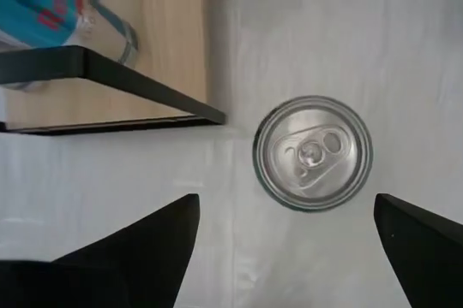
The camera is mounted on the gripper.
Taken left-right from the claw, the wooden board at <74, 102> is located 169 millimetres to the left.
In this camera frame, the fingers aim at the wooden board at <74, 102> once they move up.
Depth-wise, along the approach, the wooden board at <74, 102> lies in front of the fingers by 140 millimetres.
